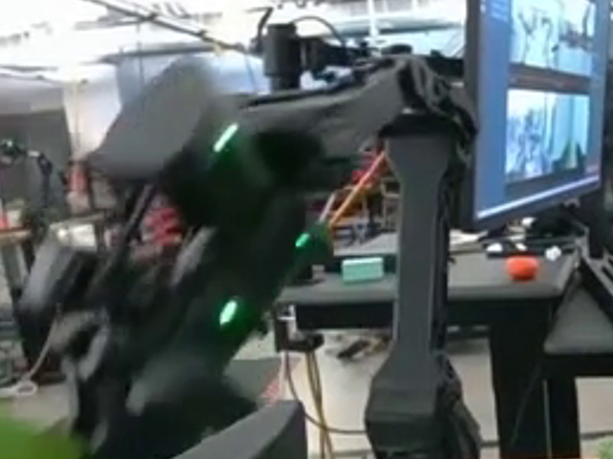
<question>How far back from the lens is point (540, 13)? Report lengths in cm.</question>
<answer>roughly 107.2 cm</answer>
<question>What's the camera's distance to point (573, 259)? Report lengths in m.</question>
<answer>roughly 1.175 m</answer>
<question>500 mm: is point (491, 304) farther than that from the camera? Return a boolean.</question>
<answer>true</answer>
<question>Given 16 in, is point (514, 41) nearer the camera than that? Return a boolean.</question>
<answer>false</answer>
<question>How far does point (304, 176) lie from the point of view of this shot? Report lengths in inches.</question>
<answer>roughly 18.1 in</answer>
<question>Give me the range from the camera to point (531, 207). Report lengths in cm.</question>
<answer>roughly 107.8 cm</answer>
